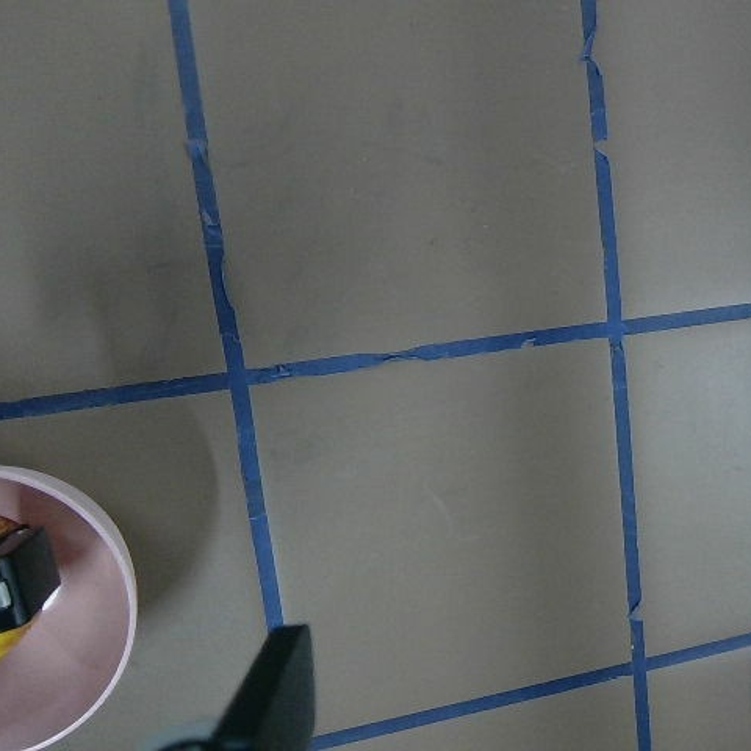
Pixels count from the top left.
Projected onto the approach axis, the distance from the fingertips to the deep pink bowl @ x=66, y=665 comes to 22 cm.
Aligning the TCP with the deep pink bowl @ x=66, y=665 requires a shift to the left.
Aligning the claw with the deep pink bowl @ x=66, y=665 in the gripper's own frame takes 24 cm left and 12 cm down.
